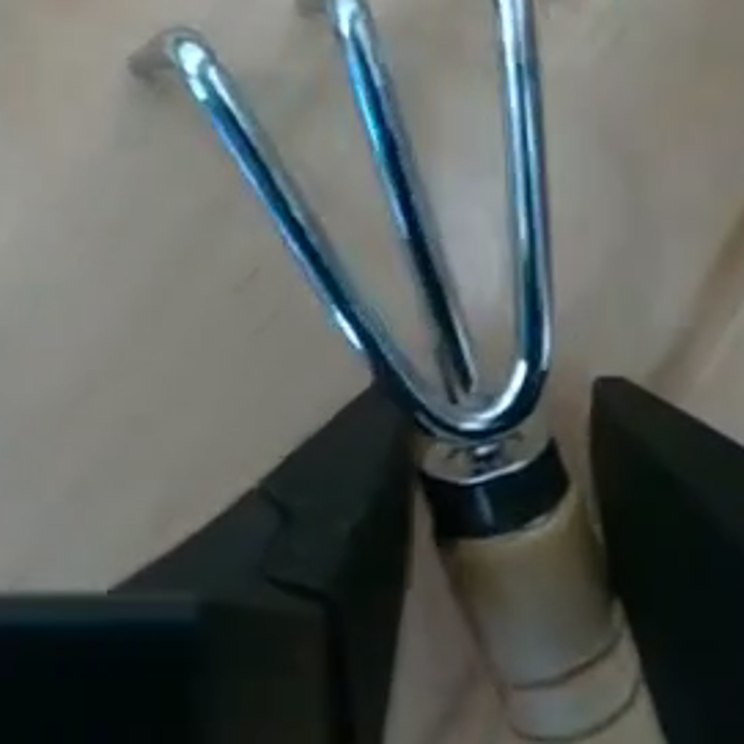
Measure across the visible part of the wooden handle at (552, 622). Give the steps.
Real size ≈ 1.5 cm
Edge pixels: (484, 650), (612, 599)
Apparent size = √((612 - 484)² + (650 - 599)²) = 138 px
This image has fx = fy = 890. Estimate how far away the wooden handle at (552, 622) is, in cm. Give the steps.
Distance = focal length × real size / apparent size = 890 × 1.5 / 138 = 9.7 cm
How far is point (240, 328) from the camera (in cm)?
9.7
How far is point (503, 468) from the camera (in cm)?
8.9
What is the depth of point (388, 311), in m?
0.099
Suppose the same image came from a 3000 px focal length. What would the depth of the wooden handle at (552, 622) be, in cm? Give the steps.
Distance = focal length × real size / apparent size = 3000 × 1.5 / 138 = 32.6 cm
